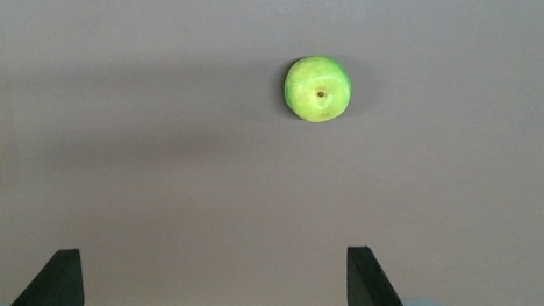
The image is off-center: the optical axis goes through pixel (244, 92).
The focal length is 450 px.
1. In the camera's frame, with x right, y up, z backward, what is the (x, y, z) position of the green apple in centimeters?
8.7, 0.6, -53.8
